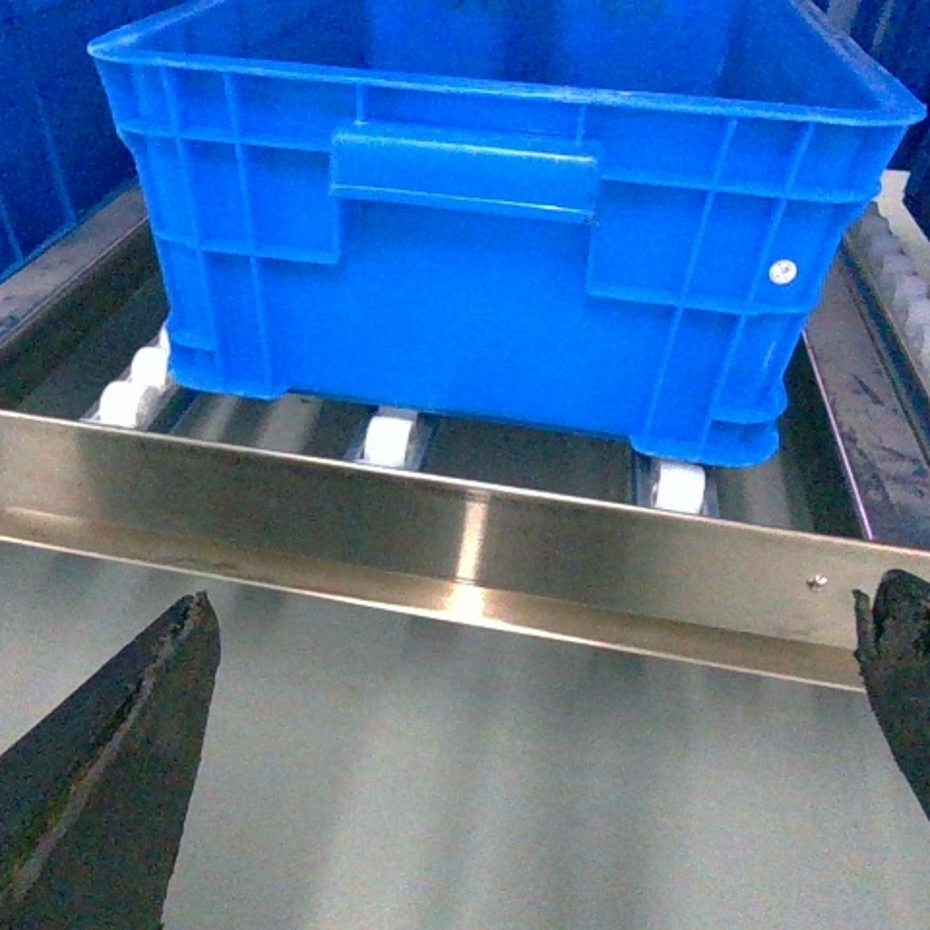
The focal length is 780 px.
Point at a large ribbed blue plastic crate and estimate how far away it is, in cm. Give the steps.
Position in the image: (506, 233)
Opposite edges: (154, 233), (843, 233)
Apparent size = 843 - 154 = 689 px
Physical size ≈ 28.7 cm
Depth = focal length · physical size / apparent size = 780 · 28.7 / 689 = 32.5 cm
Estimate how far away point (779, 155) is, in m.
0.285
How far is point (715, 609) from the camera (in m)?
0.379
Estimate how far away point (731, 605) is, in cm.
37.5
